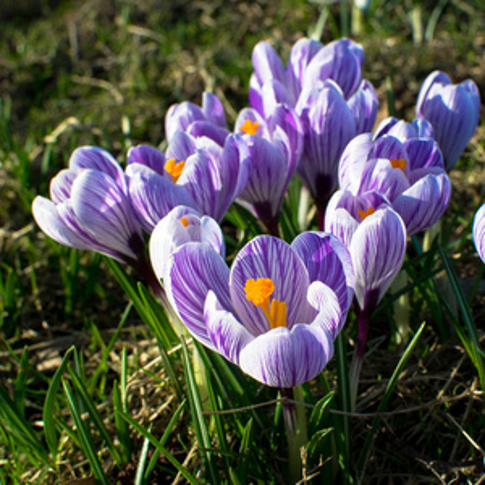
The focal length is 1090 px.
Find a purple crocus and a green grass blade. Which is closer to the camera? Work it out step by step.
Purple crocus: pixel (367, 257), depth ≈ 33.1 cm
Green grass blade: pixel (0, 400), depth ≈ 38.2 cm
Depths: 33.1 < 38.2
Closer to the camera: purple crocus
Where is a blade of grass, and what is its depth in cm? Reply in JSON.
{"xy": [469, 327], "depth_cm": 36.7}
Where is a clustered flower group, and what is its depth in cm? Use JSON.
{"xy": [343, 189], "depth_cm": 35.7}
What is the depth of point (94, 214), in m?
0.35
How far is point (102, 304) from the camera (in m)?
0.50
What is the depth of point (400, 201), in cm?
35.0
